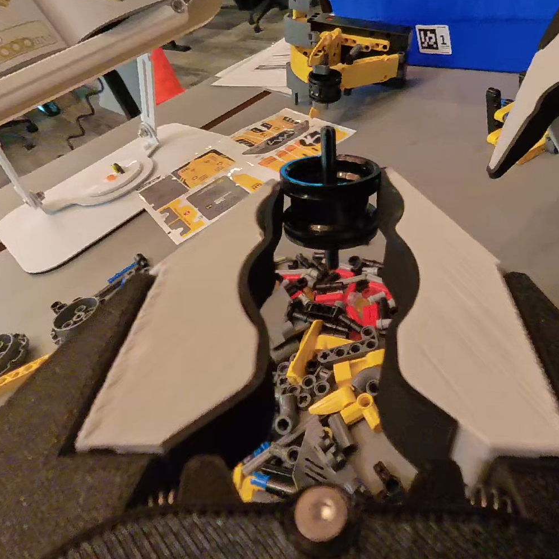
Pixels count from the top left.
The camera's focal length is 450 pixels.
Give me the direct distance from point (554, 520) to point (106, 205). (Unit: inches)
17.9
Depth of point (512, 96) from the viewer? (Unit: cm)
35.6
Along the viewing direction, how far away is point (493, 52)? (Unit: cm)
38.5
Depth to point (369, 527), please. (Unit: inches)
2.1
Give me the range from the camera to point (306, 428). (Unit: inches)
8.1
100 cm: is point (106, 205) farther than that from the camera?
Nope.
